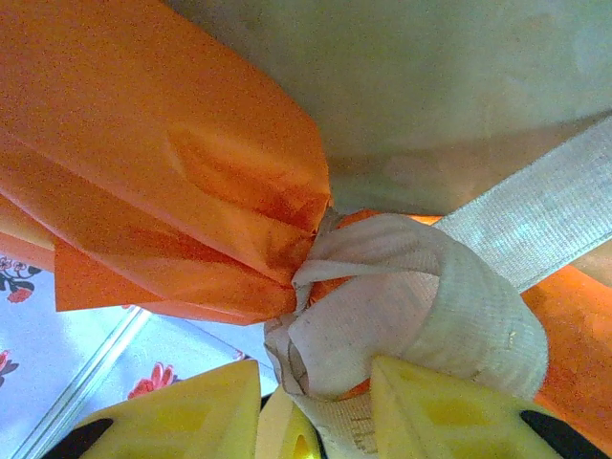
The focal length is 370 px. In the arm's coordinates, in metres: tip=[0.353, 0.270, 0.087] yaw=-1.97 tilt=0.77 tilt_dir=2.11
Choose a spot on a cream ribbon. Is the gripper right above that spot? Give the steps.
Cream ribbon: pixel (411, 306)
Going straight down, the gripper lands at: (332, 343)
Gap right in the image ~ 0.013 m
Gap up in the image ~ 0.013 m
Image right, in the arm's axes = (cos(yaw), sin(yaw)) = (cos(-1.97), sin(-1.97)) = (-0.389, -0.921)
Image up, in the arm's axes = (-sin(yaw), cos(yaw)) = (0.921, -0.389)
Move = gap right * image right + gap up * image up = 0.013 * (-0.389, -0.921) + 0.013 * (0.921, -0.389) = (0.007, -0.017) m
Goal = tip + move = (0.353, 0.270) + (0.007, -0.017) = (0.360, 0.253) m
Length of the move = sqrt(0.007**2 + (-0.017)**2) = 0.018 m
Lined up (within 0.02 m)? 0.018 < 0.02, so yes
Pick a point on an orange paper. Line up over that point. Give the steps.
Orange paper: pixel (163, 163)
Going straight down, the gripper lands at: (332, 343)
Gap right in the image ~ -0.046 m
Gap up in the image ~ 0.039 m
Image right, in the arm's axes = (cos(yaw), sin(yaw)) = (cos(-1.97), sin(-1.97)) = (-0.389, -0.921)
Image up, in the arm's axes = (-sin(yaw), cos(yaw)) = (0.921, -0.389)
Move = gap right * image right + gap up * image up = -0.046 * (-0.389, -0.921) + 0.039 * (0.921, -0.389) = (0.054, 0.027) m
Goal = tip + move = (0.353, 0.270) + (0.054, 0.027) = (0.407, 0.297) m
Length of the move = sqrt(0.054**2 + 0.027**2) = 0.060 m
Lined up before moving (within 0.02 m)? 0.060 >= 0.02, so no
